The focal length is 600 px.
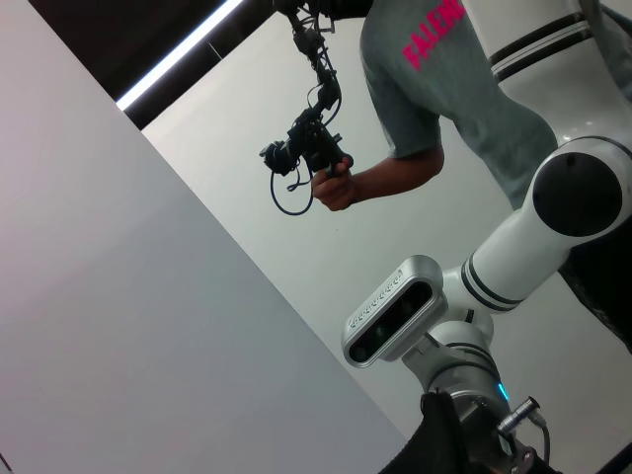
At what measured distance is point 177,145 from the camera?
2.96m

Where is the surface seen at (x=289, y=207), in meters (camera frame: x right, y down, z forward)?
(-0.086, -0.141, 2.650)

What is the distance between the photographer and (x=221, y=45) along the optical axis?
4.10m

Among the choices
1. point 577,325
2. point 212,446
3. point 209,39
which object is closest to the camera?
point 212,446

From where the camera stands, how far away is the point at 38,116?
90.7 cm

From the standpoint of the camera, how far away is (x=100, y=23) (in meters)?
4.00

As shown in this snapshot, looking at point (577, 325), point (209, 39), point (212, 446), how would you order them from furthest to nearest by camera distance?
point (209, 39), point (577, 325), point (212, 446)

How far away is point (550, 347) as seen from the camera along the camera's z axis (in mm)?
2518

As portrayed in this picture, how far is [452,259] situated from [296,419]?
6.114 feet

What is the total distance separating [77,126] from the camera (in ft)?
2.95

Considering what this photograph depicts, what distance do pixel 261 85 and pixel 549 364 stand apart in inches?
73.09

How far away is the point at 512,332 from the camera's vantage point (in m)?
2.55

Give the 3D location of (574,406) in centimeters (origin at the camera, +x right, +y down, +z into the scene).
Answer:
(107.5, 67.8, 246.7)

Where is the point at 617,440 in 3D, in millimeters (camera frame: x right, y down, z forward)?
(1232, 806, 2425)

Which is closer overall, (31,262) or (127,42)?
(31,262)

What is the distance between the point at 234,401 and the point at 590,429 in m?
2.15

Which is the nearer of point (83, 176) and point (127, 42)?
point (83, 176)

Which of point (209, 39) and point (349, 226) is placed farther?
point (209, 39)

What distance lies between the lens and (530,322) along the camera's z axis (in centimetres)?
254.5

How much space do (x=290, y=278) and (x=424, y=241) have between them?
1.934 ft

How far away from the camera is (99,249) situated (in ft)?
2.75

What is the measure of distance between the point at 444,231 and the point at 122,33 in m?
2.77

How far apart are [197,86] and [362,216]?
1136 millimetres
